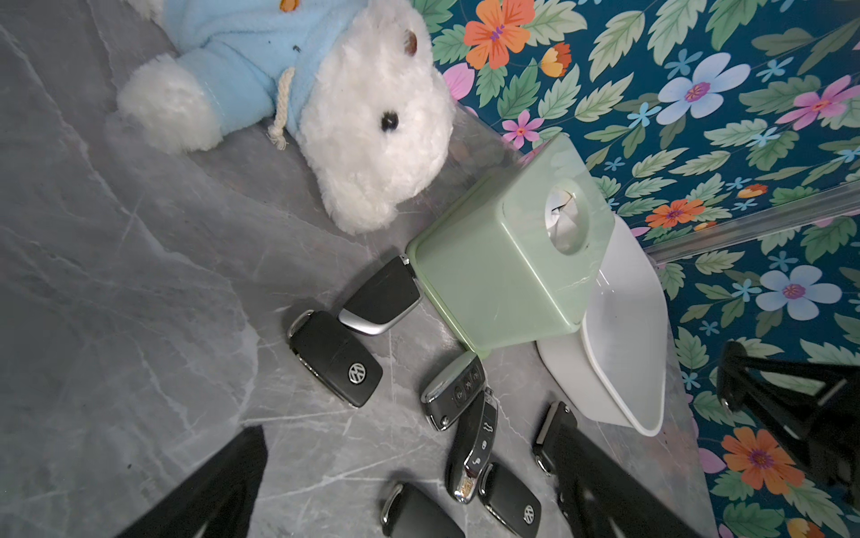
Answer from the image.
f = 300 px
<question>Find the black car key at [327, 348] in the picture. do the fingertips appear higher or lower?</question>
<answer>lower</answer>
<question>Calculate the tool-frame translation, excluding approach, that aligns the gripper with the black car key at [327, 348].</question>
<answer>5.7 cm left, 4.1 cm down</answer>
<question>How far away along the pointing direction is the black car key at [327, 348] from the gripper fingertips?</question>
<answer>9.0 cm</answer>
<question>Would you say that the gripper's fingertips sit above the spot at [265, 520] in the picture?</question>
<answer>yes</answer>
